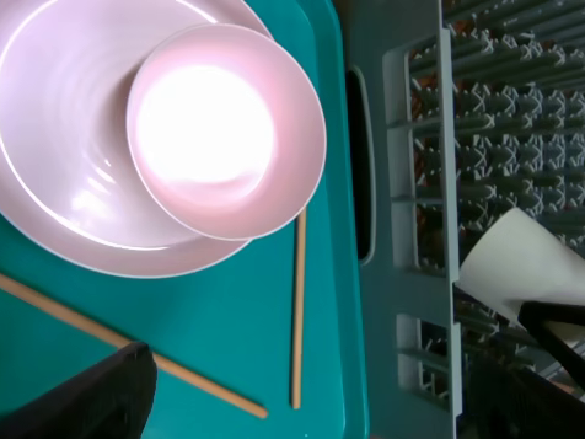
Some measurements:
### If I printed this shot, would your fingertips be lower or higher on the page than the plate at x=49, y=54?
lower

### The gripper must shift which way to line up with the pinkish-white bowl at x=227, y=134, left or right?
left

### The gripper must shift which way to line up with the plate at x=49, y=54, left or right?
left

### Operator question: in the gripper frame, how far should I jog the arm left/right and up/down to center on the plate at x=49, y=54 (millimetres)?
141 millimetres left / 60 millimetres up

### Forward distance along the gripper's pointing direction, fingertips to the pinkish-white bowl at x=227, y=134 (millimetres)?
roughly 199 millimetres

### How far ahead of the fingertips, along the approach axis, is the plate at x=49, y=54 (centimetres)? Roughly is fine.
roughly 16 centimetres

